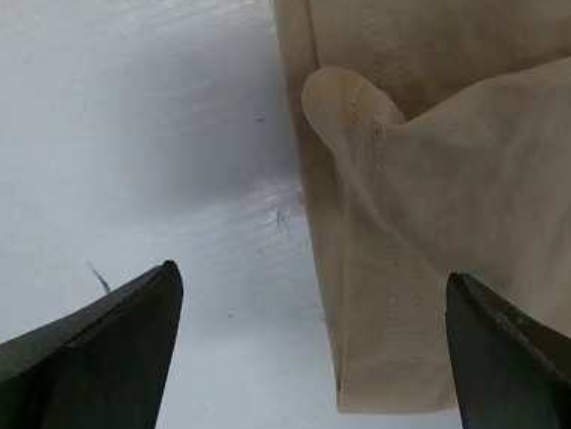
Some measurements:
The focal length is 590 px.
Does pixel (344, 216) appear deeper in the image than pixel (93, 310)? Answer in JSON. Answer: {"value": true}
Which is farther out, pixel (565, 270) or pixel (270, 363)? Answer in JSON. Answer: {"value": "pixel (270, 363)"}
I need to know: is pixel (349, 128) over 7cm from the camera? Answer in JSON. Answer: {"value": true}
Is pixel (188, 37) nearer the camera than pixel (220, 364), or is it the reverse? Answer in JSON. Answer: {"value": "pixel (188, 37)"}
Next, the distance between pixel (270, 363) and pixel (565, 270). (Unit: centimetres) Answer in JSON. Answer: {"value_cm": 10.2}
